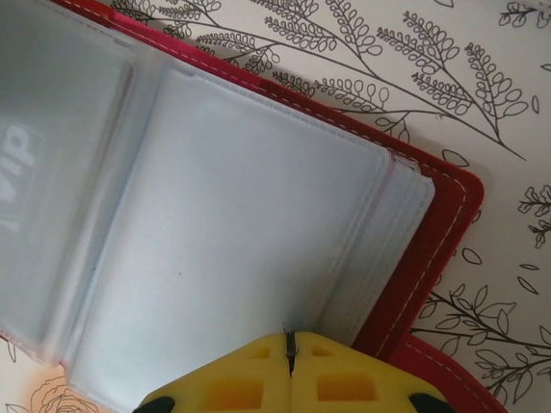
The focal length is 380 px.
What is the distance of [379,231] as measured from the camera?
85mm

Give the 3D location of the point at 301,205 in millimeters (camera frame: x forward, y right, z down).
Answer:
(86, 6, 0)

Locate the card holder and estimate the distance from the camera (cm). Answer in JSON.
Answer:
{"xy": [264, 190], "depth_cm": 8.8}

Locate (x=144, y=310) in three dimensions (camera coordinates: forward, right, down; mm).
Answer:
(99, -34, 27)

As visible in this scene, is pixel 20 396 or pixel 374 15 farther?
pixel 20 396

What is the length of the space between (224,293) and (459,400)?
63 mm

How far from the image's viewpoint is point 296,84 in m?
0.093

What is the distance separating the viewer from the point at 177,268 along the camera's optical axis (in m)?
0.096

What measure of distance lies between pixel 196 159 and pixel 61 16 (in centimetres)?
5.2

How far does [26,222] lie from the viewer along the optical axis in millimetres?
106

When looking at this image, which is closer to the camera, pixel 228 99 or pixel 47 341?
pixel 228 99

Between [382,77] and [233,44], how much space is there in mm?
38

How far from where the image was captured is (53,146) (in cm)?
10.1

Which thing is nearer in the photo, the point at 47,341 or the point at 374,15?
the point at 374,15

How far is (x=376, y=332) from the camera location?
0.091 metres

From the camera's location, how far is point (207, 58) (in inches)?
3.80

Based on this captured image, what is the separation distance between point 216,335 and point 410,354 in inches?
1.92

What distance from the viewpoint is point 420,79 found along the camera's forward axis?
0.086m
